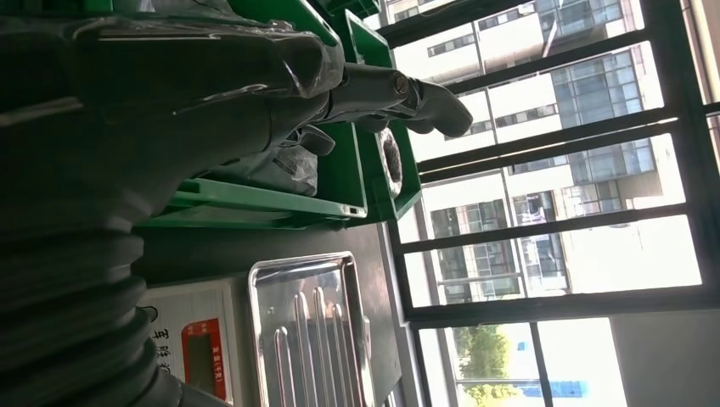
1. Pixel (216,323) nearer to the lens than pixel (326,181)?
Yes
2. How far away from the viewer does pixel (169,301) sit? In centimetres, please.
25.5
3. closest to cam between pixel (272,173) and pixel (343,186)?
pixel (272,173)
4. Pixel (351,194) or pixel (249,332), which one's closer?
pixel (249,332)
